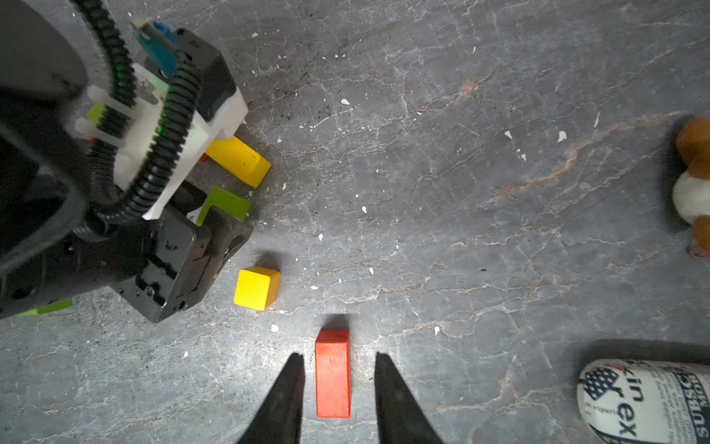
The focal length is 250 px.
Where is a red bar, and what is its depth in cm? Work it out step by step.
Location: (333, 373)
Edge pixels: (315, 373), (350, 373)
Size in the image = 350 - 315 = 35 px
Physical size ≈ 3.0 cm
Distance = focal length * physical size / size in the image = 250 * 3.0 / 35 = 21.4 cm
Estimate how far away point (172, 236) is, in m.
0.141
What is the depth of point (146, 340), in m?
0.262
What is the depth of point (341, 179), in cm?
25.1
